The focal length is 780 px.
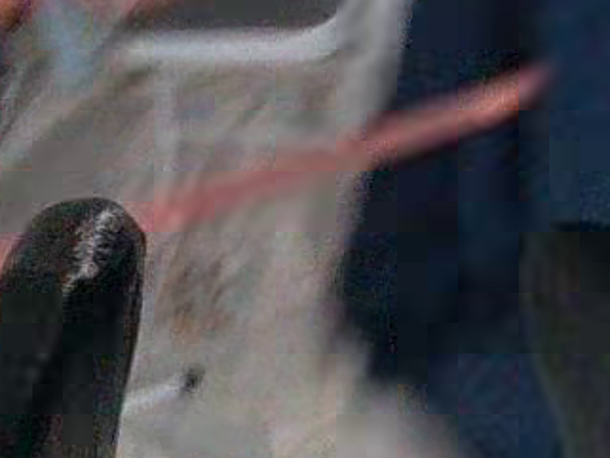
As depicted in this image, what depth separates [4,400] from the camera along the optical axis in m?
0.061

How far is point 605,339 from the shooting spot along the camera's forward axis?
3.14 inches

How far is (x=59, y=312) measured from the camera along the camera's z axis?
0.229 ft

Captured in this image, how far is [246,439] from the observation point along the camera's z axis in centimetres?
102.2

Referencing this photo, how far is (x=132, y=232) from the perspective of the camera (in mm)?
93
